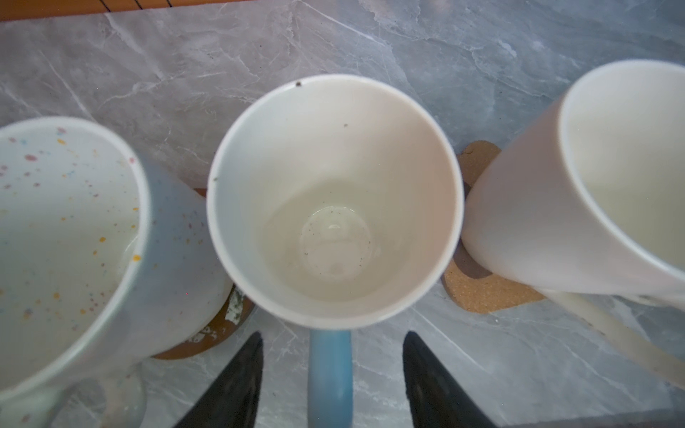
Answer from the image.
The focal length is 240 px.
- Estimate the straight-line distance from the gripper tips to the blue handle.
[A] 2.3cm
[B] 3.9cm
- A
